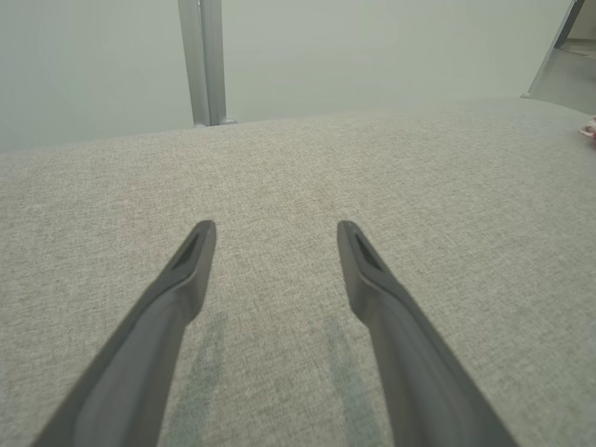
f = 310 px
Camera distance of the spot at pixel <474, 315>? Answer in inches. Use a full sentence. In this image, the depth of the spot at pixel <474, 315> is roughly 5.6 in.
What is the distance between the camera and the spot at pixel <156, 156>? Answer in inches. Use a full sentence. The spot at pixel <156, 156> lies at roughly 9.1 in from the camera.
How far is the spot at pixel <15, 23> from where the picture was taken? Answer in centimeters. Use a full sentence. The spot at pixel <15, 23> lies at roughly 37.1 cm from the camera.
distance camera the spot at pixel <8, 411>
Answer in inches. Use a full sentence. In this image, the depth of the spot at pixel <8, 411> is roughly 3.5 in.
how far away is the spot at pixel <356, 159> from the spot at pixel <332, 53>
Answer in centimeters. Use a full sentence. The estimated distance from the spot at pixel <356, 159> to the spot at pixel <332, 53> is 49.8 cm.
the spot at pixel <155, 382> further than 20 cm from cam Nope.
